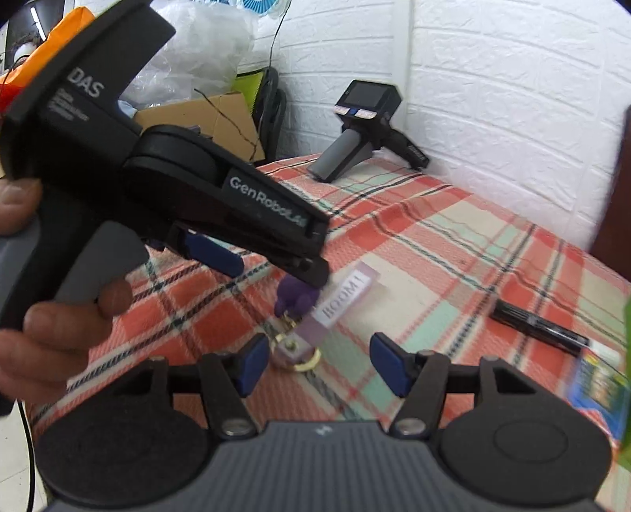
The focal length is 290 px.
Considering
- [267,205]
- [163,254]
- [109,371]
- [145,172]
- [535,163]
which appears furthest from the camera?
[535,163]

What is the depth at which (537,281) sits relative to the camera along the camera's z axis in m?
0.235

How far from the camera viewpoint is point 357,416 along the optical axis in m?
0.144

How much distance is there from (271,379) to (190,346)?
0.192 feet

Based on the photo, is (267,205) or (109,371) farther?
(109,371)

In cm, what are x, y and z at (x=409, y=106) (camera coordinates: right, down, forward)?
(15.0, -29.1, 43.9)

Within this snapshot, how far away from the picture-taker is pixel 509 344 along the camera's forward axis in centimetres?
17.7

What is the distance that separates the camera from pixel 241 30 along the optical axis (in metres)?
0.468

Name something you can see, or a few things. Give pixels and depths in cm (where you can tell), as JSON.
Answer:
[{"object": "doll", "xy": [296, 299], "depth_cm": 18.5}, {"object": "tag", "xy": [338, 307]}]

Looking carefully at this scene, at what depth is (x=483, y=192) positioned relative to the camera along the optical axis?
0.415m

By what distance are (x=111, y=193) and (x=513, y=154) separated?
0.476 metres

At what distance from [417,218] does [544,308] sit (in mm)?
168

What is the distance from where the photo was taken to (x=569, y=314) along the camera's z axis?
19.7 centimetres

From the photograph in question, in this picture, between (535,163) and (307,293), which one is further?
(535,163)

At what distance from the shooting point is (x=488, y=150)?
379 mm

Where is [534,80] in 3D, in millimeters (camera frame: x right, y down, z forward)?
(300, -274, 267)

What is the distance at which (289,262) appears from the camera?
141 mm

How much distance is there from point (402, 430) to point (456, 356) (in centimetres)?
13.6
